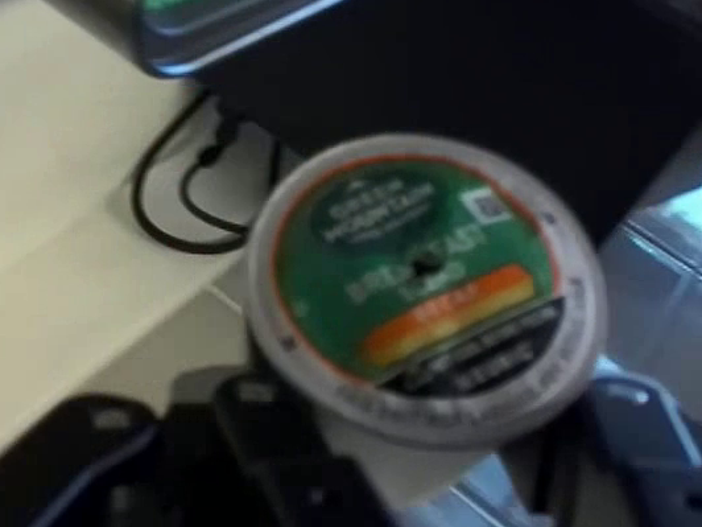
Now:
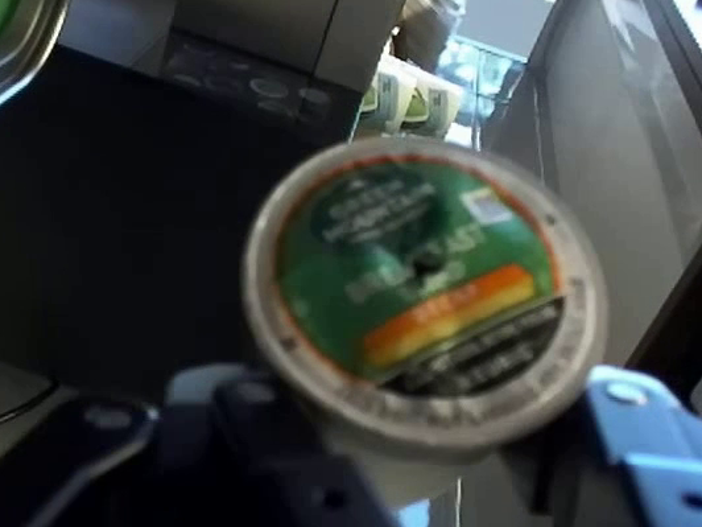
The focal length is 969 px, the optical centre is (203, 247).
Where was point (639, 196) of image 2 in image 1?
out of view
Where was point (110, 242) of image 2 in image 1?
[480, 104]
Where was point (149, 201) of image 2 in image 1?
[530, 74]
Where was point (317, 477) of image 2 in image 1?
on the gripper
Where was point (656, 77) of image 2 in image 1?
out of view
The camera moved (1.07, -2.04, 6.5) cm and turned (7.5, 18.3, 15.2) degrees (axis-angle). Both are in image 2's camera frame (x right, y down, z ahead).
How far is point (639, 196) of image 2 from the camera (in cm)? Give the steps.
In image 1: out of view, so can't triangulate
Estimated depth ≈ 90.8 cm
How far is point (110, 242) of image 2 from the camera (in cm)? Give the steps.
In image 1: (480, 104)
Lens distortion: small
With the camera's turn undone = (480, 104) rotated by (-7.5, -18.3, -15.2) degrees = (137, 210)
Shift in y = 210 - 242 = -32 px
Pixels from centre = 210 - 247 = -37 px
Depth = (focal length * move down - pixels from centre * move ahead) / shift = (969 * (-2.04) - (-37) * 6.5) / (-32) = (-1976.76 - (-240.5)) / (-32) = -1736.26 / (-32) = 54.3 cm
